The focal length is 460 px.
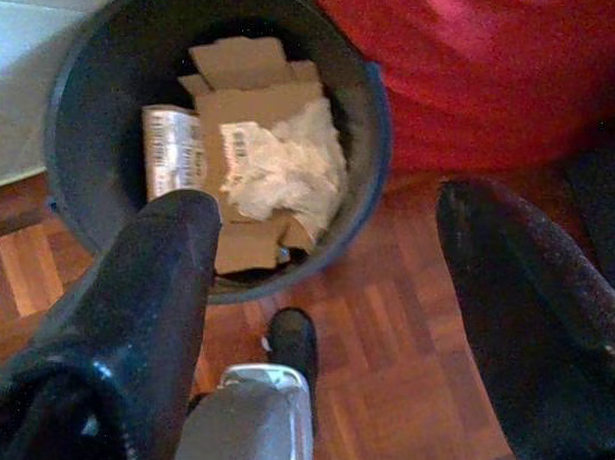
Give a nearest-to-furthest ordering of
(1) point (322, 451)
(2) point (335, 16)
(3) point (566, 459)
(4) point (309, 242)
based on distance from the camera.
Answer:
(3) point (566, 459) < (2) point (335, 16) < (4) point (309, 242) < (1) point (322, 451)

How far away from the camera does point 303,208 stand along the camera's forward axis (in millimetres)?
477

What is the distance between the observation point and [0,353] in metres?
0.699

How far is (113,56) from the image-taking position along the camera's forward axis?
433 mm

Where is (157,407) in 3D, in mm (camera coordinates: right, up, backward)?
(-21, -25, -63)

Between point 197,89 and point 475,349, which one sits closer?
point 475,349

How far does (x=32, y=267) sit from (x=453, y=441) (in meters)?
0.679

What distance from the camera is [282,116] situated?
48.4 centimetres

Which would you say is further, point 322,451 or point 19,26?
point 322,451

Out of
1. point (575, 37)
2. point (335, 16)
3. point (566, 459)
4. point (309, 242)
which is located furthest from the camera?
point (309, 242)

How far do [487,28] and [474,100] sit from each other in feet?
0.346

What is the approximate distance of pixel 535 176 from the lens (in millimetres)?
645

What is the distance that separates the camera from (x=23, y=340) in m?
0.697

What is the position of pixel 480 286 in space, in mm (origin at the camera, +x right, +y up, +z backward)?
(32, -10, -81)

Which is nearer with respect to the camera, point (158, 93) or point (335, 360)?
point (158, 93)

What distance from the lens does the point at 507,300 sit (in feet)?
0.233

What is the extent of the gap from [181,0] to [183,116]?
13.6 cm

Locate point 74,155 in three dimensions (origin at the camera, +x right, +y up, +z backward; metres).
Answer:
(-0.220, 0.071, -0.435)

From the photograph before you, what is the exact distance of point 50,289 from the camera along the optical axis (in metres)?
0.698

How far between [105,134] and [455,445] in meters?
0.608

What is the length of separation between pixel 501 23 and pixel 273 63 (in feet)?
0.770

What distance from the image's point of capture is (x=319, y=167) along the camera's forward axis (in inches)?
18.91

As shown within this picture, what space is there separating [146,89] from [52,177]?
0.146m
